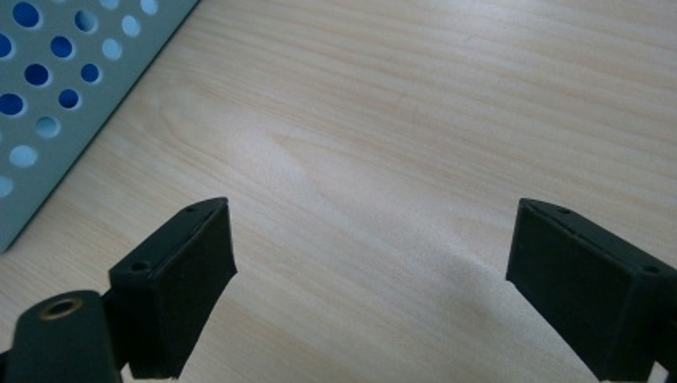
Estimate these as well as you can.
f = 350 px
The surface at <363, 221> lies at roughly 13.9 cm from the camera.
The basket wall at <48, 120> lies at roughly 14.6 cm from the camera.
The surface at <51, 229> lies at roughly 15.4 cm from the camera.
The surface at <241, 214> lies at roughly 14.6 cm from the camera.
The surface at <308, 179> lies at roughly 14.8 cm from the camera.
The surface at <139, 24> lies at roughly 16.6 cm from the camera.
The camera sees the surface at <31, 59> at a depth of 13.2 cm.
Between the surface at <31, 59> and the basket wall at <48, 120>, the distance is 2.5 cm.
